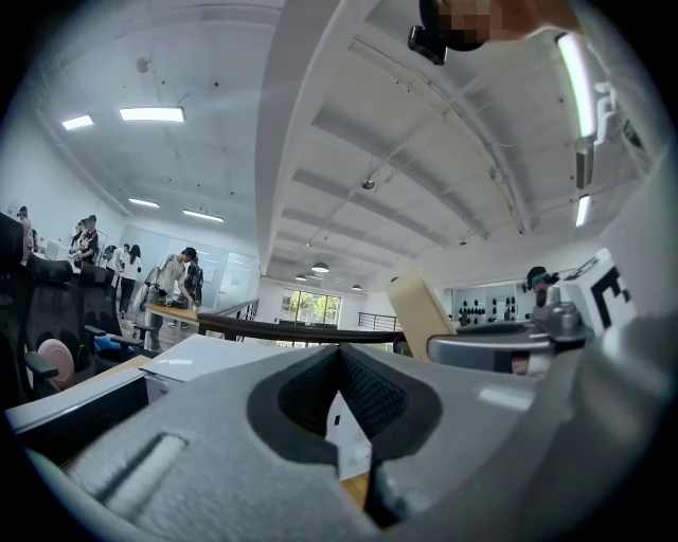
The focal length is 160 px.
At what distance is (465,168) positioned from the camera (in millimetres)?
2137

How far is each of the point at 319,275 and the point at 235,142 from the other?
5.275 meters

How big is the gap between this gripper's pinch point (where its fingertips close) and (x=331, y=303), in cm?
654.7

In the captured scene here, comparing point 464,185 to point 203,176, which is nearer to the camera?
point 464,185

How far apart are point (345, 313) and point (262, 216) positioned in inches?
207.88

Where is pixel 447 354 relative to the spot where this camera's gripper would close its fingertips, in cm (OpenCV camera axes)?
(8.6, 2.2, 0.2)

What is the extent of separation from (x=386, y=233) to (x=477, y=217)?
108.04 inches

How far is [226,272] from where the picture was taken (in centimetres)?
457.6

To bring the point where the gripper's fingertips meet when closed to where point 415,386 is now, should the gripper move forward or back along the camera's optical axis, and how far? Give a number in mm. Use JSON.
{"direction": "back", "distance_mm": 55}

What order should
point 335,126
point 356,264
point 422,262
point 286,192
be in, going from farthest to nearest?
point 356,264, point 422,262, point 286,192, point 335,126

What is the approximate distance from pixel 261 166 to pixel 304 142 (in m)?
1.805

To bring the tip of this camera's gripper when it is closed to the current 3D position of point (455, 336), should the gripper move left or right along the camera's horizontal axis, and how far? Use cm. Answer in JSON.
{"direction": "right", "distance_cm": 9.7}

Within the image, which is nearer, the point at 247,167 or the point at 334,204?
the point at 247,167

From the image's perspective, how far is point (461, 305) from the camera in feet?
16.937

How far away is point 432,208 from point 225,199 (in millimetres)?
5697

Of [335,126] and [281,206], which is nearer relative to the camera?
[335,126]

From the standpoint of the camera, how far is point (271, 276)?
6.291 metres

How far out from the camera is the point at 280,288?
623.8 cm

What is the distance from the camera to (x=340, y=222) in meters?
4.923

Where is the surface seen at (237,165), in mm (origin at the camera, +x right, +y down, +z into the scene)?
(-2232, -2241, 2888)

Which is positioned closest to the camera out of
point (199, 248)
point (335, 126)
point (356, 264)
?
point (335, 126)

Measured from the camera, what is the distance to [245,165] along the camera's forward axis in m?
2.901

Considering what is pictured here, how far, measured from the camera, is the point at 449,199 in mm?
2957

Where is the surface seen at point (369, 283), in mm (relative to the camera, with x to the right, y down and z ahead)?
(1357, 748, 6947)

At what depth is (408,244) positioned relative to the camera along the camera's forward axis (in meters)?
5.591

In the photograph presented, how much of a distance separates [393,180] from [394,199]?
0.652m

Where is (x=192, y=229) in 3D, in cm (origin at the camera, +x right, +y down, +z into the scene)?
(-473.7, -120.4, 409.0)
